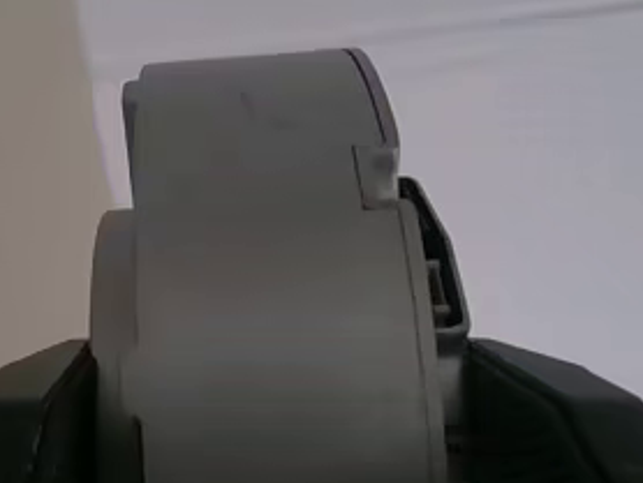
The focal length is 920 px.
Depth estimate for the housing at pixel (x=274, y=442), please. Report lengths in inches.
Around 3.3 in.
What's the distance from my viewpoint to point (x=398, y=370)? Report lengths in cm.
Around 8.7 cm.
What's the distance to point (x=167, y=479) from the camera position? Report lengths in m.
Around 0.083 m.
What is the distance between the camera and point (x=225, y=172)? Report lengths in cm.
Around 9.8 cm.
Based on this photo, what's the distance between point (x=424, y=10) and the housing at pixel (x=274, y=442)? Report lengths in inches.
Around 18.4 in.
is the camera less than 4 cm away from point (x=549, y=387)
No.
